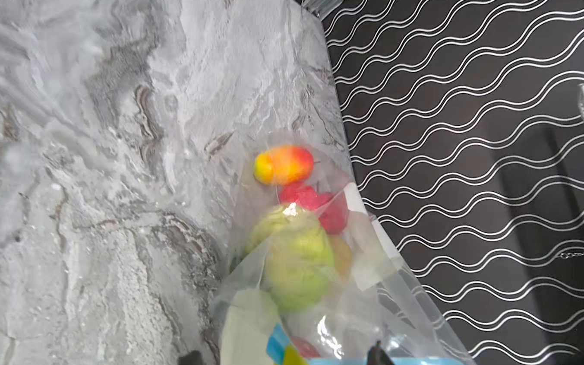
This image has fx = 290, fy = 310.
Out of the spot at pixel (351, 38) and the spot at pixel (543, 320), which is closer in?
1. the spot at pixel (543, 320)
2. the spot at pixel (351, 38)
1.
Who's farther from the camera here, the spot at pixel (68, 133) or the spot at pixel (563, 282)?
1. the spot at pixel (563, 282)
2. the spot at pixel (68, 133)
1.
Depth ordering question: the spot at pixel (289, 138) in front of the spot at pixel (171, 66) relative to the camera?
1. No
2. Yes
1.
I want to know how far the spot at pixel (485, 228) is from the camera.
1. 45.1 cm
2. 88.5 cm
1.
